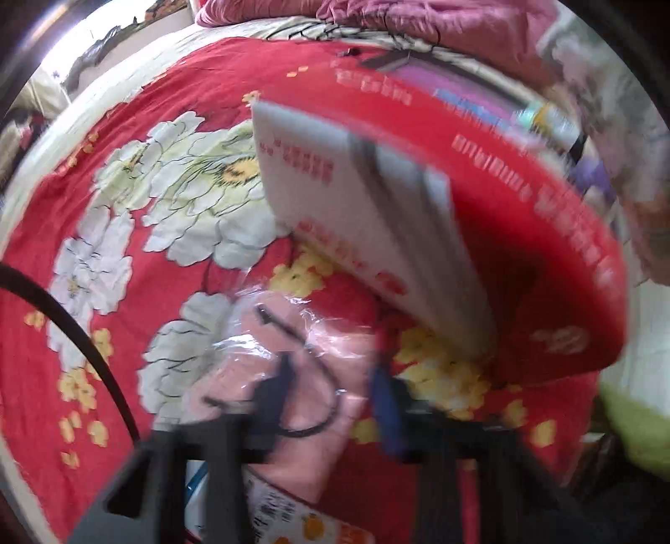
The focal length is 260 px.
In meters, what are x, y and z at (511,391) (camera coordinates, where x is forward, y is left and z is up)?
(0.117, -0.106, -0.058)

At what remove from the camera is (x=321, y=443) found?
0.371 feet

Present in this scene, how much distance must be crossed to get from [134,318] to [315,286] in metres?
0.124

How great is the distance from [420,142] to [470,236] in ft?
0.113

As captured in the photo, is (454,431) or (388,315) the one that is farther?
(388,315)

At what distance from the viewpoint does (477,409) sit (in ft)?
0.384

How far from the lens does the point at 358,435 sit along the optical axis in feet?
0.375

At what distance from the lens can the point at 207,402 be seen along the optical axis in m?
0.118

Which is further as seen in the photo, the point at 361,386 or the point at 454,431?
the point at 361,386

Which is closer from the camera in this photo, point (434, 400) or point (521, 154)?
point (521, 154)

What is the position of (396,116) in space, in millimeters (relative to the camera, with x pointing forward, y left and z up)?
(74, -23, 63)

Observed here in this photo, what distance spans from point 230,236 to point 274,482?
5.63 inches

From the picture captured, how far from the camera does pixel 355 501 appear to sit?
0.337 feet

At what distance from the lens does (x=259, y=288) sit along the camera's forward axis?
0.138m

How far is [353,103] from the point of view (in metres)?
0.076

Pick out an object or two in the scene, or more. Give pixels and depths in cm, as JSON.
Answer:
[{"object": "red lid", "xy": [524, 176], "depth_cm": 6.9}]

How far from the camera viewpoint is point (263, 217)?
0.493ft

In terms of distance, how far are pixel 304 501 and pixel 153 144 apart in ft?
1.129
